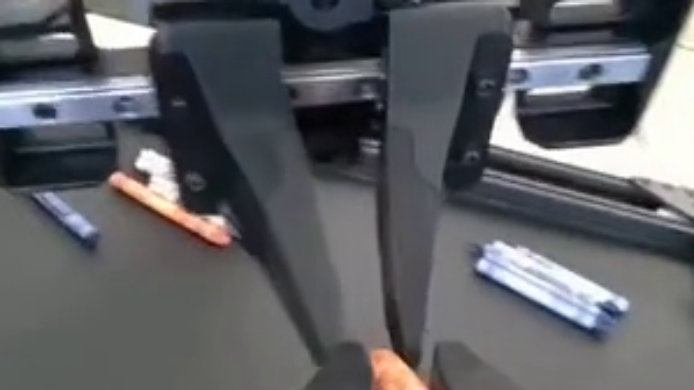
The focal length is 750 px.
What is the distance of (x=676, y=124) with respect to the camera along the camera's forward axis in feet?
11.424

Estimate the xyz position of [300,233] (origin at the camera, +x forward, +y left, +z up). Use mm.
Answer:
(162, 10, -8)

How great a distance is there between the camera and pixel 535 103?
226 mm

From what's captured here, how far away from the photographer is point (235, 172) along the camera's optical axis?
0.573 feet

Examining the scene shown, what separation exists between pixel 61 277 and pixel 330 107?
0.754 ft

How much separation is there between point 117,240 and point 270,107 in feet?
0.875

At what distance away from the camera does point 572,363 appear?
420mm

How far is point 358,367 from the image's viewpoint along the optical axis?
0.095 m

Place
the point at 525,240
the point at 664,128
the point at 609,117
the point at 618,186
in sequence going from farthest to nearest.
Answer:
the point at 664,128, the point at 618,186, the point at 525,240, the point at 609,117

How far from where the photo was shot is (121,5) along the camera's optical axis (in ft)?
6.447

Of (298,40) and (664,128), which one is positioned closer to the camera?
(298,40)

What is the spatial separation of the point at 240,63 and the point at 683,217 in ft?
1.622

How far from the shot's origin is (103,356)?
338 mm

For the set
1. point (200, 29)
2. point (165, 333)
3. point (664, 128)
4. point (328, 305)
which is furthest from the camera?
point (664, 128)

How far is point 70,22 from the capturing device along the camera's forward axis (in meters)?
0.181

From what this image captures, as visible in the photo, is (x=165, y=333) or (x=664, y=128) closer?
(x=165, y=333)

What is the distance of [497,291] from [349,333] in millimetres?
115

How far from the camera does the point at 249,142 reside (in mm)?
172

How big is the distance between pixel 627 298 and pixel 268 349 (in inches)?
10.12

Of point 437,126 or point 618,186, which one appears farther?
point 618,186

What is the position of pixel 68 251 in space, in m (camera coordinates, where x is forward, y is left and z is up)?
(0.396, 0.148, -0.030)

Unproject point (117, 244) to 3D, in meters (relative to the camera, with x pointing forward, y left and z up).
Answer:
(0.410, 0.126, -0.028)

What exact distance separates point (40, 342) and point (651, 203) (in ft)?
1.516
